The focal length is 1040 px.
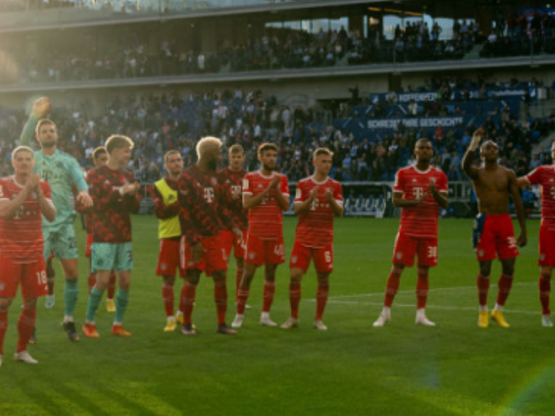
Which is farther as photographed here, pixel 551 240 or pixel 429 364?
pixel 551 240

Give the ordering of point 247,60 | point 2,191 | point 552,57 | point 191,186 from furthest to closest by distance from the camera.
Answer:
1. point 247,60
2. point 552,57
3. point 191,186
4. point 2,191

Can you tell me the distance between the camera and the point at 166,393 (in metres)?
9.06

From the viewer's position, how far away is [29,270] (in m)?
10.1

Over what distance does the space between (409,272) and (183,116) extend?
38.4 m

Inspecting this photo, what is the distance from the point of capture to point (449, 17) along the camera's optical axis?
5518 cm

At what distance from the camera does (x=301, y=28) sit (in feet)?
197

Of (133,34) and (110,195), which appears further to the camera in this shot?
(133,34)

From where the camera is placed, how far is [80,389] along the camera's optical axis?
9.24 metres

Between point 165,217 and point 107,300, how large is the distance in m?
3.18

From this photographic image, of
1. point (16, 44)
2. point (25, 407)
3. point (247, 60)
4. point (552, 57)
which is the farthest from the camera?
point (16, 44)

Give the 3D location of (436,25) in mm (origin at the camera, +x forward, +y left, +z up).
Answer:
(54834, -8363, 9616)

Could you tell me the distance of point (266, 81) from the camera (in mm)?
59636

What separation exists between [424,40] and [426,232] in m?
41.3

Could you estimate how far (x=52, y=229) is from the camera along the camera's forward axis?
12.7m

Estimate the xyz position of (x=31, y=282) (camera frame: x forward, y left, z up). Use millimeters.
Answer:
(10082, 2385, -723)

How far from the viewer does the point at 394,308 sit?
588 inches

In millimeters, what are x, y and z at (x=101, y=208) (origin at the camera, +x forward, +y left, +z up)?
(12097, 2048, 0)

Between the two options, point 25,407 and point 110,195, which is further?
point 110,195

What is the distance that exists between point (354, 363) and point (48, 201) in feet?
11.3

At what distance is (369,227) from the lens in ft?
119

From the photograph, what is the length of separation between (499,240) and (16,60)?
63.2m

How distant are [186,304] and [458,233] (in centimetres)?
2149
